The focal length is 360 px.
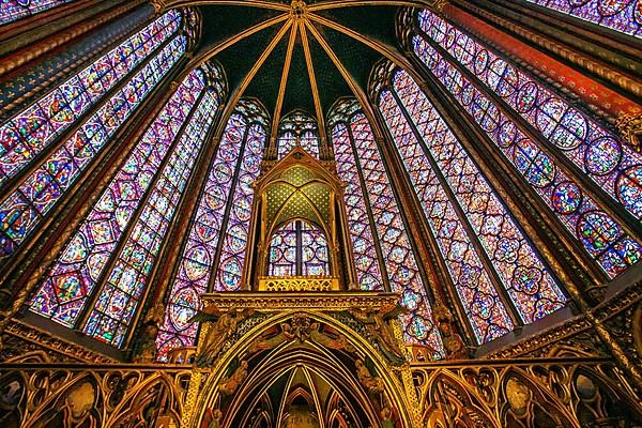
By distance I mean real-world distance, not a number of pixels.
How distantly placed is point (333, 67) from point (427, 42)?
413cm

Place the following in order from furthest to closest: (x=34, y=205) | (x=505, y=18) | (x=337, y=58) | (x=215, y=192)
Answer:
1. (x=337, y=58)
2. (x=215, y=192)
3. (x=505, y=18)
4. (x=34, y=205)

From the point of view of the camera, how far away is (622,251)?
530 cm

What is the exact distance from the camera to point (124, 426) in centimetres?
362

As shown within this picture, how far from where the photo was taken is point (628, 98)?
16.1ft

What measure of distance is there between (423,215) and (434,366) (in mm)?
5687

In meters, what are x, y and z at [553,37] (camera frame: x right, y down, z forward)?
(3.96, -2.99, 6.07)

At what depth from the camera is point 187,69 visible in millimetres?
10234

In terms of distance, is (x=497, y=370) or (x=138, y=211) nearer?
(x=497, y=370)

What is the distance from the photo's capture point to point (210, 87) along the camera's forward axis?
12320mm

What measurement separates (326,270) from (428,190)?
3.44 metres

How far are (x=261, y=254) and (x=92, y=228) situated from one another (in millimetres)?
3756

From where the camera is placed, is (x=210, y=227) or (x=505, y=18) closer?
(x=505, y=18)

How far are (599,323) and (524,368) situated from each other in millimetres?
1979

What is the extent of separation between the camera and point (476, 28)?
26.1 ft

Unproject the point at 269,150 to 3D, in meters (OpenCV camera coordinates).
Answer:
(-1.29, -1.58, 8.88)

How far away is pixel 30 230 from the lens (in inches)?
231

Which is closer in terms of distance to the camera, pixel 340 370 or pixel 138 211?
pixel 340 370

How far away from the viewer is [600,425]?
3.76 meters

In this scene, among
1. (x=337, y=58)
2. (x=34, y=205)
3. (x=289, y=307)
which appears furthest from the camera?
(x=337, y=58)

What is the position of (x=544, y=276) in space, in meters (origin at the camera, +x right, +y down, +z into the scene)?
(3.99, 1.12, 6.39)

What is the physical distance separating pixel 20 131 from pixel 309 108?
1005 centimetres

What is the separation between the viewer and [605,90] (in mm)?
5246
